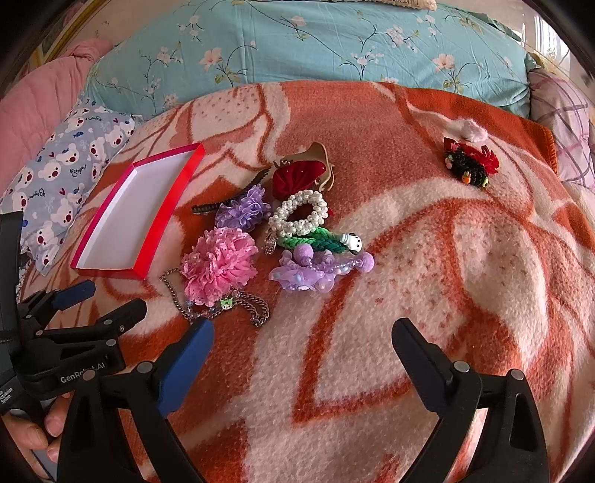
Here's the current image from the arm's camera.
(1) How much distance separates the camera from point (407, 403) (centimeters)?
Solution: 12.1
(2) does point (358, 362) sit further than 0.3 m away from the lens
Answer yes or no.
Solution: no
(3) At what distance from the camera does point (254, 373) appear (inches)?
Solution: 6.1
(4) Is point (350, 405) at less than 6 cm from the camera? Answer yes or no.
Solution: no
